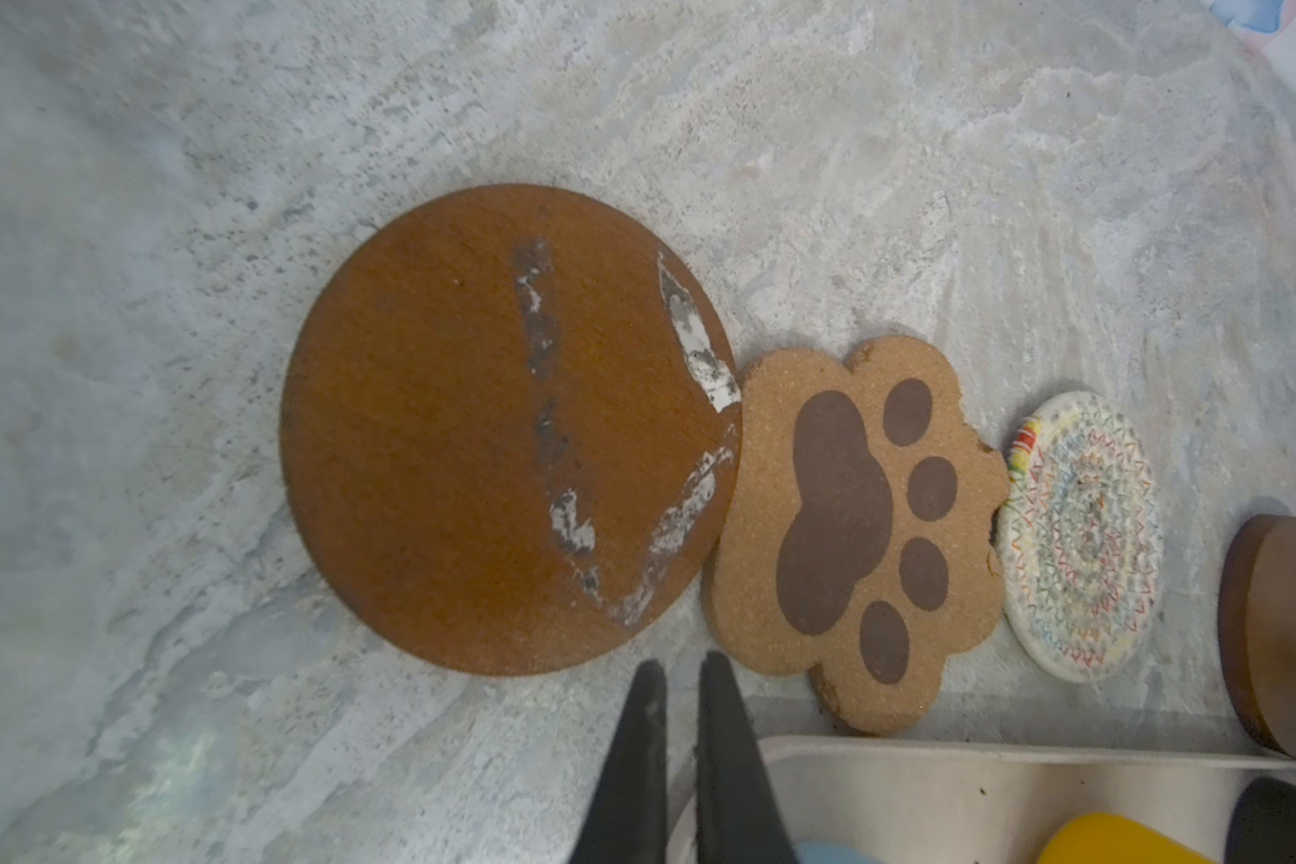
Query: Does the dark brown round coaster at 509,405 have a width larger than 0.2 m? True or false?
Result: False.
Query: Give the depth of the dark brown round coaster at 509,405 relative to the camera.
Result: I'd estimate 13.2 cm.
